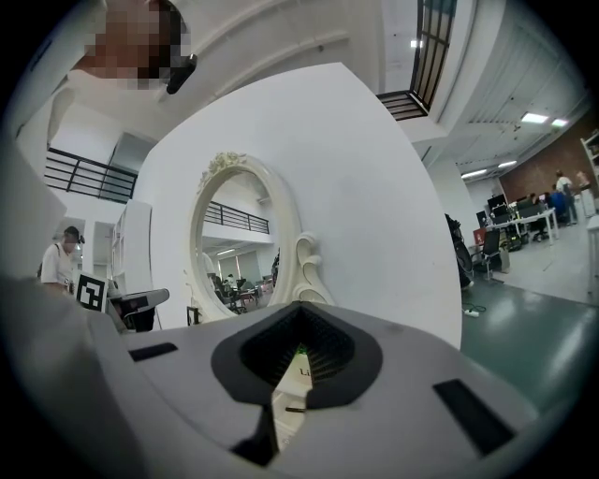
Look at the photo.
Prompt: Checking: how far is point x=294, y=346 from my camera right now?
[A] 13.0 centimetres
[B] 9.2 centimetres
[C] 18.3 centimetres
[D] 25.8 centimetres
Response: B

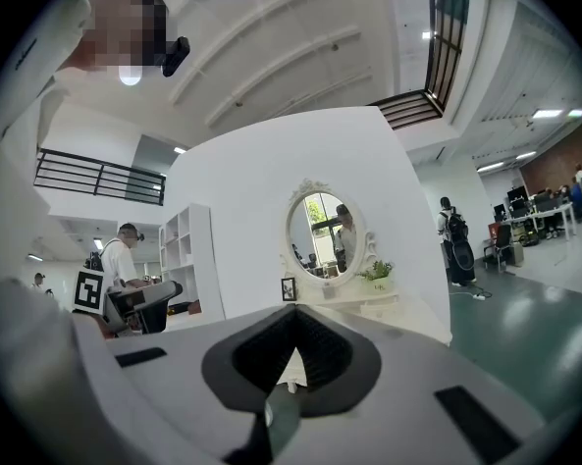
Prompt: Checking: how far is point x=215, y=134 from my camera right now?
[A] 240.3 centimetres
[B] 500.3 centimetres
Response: B

